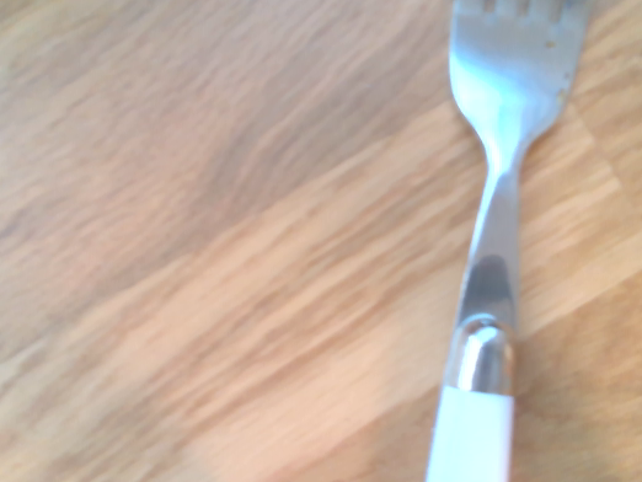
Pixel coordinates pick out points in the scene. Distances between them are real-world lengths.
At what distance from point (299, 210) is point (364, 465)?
0.157 feet

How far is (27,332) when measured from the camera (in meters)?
0.133

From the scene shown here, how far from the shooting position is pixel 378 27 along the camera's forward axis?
5.42 inches

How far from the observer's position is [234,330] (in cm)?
13.5

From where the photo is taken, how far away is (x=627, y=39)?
140 mm

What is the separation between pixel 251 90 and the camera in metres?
0.136

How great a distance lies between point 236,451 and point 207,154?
0.178ft

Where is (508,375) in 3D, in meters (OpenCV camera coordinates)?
(0.033, 0.024, 0.133)

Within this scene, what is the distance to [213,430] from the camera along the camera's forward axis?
13.5cm

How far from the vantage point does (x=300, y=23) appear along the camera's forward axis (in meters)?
0.137

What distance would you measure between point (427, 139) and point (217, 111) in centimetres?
3.9

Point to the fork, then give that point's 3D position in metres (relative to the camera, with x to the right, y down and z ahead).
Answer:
(475, 446), at (0.026, 0.035, 0.130)

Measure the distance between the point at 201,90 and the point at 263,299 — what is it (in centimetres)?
4.0

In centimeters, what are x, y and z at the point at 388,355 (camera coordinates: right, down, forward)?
(1.2, 2.1, 13.7)

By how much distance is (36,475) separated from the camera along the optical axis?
133 millimetres
